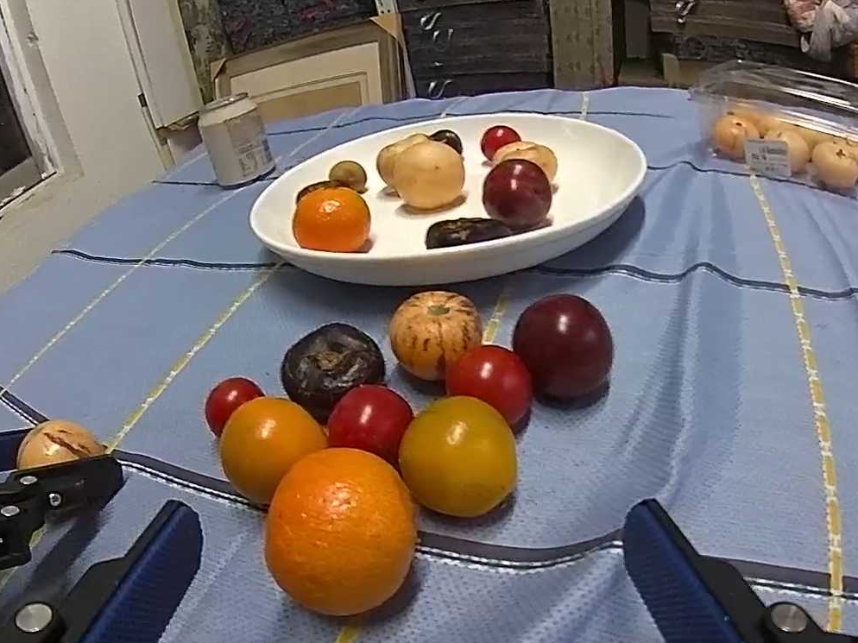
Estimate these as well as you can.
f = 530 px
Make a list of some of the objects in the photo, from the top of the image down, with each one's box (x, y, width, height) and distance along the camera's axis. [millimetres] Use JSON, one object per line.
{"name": "silver can", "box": [199, 93, 75, 94], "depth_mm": 474}
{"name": "white oval plate", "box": [250, 113, 397, 173], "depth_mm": 328}
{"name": "red cherry tomato", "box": [480, 125, 40, 36], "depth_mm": 376}
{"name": "orange fruit", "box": [293, 186, 78, 66], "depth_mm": 288}
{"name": "dark wrinkled fruit", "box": [426, 217, 88, 32], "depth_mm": 249}
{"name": "dark wrinkled fruit", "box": [281, 323, 104, 99], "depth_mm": 215}
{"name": "red cherry tomato", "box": [446, 344, 87, 82], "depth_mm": 185}
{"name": "red cherry tomato", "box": [205, 377, 59, 61], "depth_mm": 207}
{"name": "red cherry tomato", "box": [327, 385, 86, 80], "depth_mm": 178}
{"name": "orange fruit", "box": [218, 396, 108, 108], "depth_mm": 172}
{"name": "yellow tomato", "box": [399, 396, 118, 122], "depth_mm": 155}
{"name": "orange fruit", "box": [264, 448, 153, 168], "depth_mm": 128}

